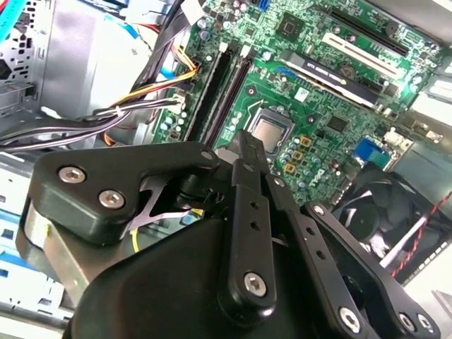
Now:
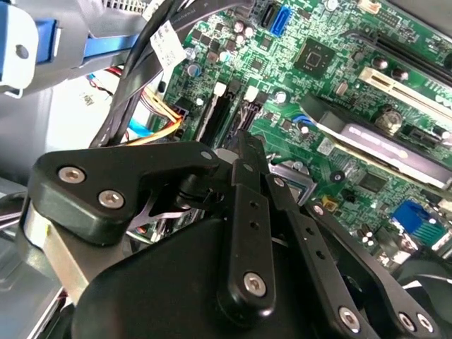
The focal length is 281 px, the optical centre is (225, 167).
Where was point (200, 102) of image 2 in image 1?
[209, 58]
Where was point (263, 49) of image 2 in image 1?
[254, 20]
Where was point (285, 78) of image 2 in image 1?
[270, 41]
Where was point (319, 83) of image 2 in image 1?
[294, 45]
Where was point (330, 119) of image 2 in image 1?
[294, 58]
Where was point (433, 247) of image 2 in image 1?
[383, 169]
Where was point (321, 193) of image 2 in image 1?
[299, 133]
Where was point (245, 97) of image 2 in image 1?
[241, 54]
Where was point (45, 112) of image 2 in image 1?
[92, 71]
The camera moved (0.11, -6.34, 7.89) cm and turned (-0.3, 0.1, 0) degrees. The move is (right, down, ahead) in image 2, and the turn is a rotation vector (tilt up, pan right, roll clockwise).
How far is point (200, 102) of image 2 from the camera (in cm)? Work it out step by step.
Same point in image 1: (209, 58)
Lens distortion: small
Corrected for the turn = (209, 58) rotated by (0.3, -0.1, 0) degrees = (208, 56)
Parallax in y = 56 − 102 = -46 px
Pixels from centre = 56 − 167 = -111 px
Depth = (focal length × move down − pixels from centre × move ahead) ÷ parallax = (281 × (-6.34) − (-111) × 7.89) ÷ (-46) = (-1781.54 − (-875.79)) ÷ (-46) = -905.75 ÷ (-46) = 19.7 cm
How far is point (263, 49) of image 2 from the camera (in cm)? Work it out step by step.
Same point in image 1: (254, 20)
Lens distortion: small
Corrected for the turn = (254, 20) rotated by (0.3, -0.1, 0) degrees = (254, 18)
Parallax in y = 18 − 49 = -31 px
Pixels from centre = 18 − 167 = -149 px
Depth = (focal length × move down − pixels from centre × move ahead) ÷ parallax = (281 × (-6.34) − (-149) × 7.89) ÷ (-31) = (-1781.54 − (-1175.61)) ÷ (-31) = -605.93 ÷ (-31) = 19.5 cm
